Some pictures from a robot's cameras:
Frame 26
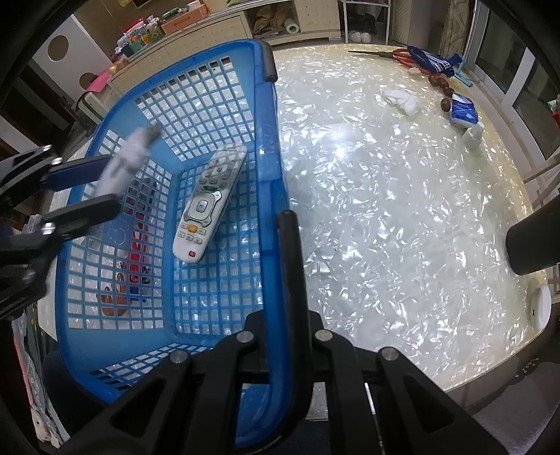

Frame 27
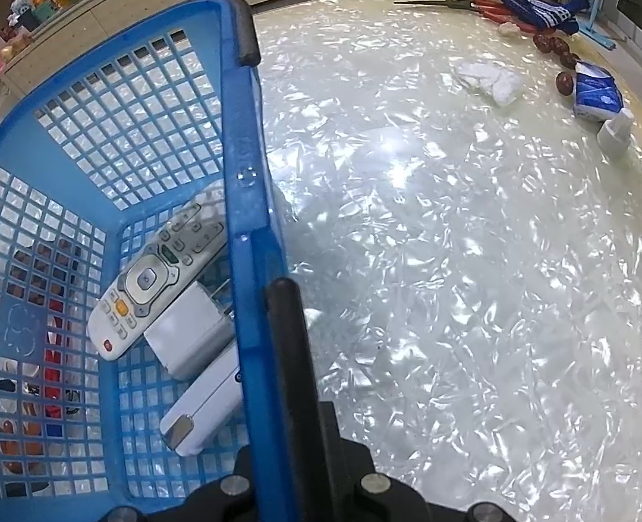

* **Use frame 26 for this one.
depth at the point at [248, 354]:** 7 cm
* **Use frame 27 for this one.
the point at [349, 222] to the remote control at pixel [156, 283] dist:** 13 cm
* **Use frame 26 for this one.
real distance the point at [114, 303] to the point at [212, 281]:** 11 cm
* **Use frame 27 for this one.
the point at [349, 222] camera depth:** 24 cm
